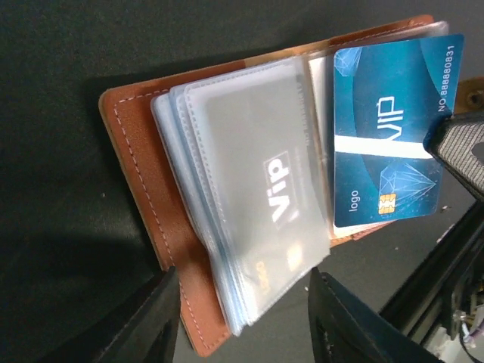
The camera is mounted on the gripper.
Would a small leftward step of the gripper, as seen by the wrist camera, shrink its side-to-side gap to the blue card @ (395,88)?
=> No.
Which word, left or right, makes 'the blue card @ (395,88) is not to the ___ of the gripper' false from the camera's view?
=> Right.
To keep the part of the card holder @ (125,109) in view, which half of the photo should you cover, the right or left?
=> Right.
Imagine wiping the image blank with a sideways stroke beginning at the right border. Does the card holder @ (125,109) vanish ahead of the centre point?
=> No.
